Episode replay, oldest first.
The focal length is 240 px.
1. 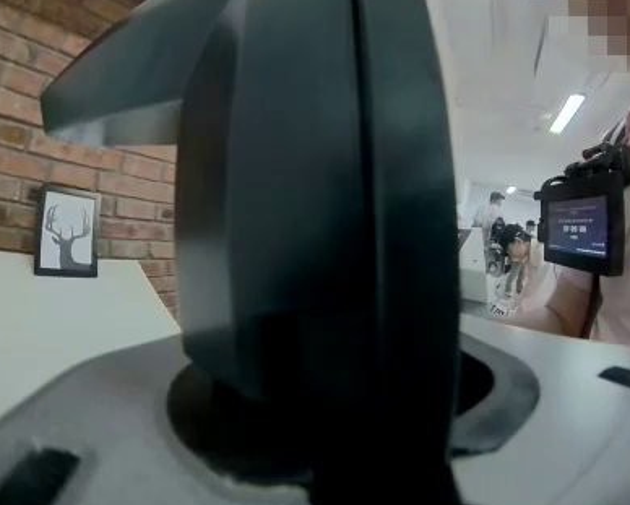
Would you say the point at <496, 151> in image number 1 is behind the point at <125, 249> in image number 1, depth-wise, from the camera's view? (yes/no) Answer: yes
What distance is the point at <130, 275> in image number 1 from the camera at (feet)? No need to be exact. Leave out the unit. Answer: 2
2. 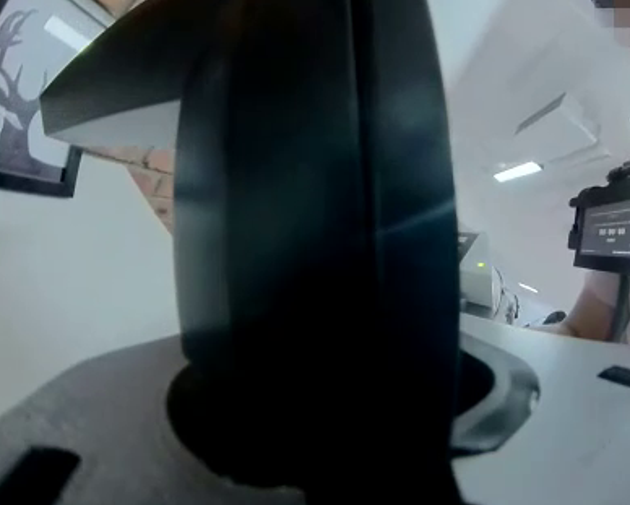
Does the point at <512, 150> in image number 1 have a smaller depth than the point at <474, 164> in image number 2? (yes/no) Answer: yes
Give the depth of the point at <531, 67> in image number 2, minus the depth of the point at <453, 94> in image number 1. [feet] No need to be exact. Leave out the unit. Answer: -4
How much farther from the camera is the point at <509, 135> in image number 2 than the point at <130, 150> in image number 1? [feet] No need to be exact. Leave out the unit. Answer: 6
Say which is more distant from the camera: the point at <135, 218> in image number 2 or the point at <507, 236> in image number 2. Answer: point at <507, 236> in image number 2
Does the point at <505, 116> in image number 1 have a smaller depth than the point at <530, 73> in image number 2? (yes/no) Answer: no
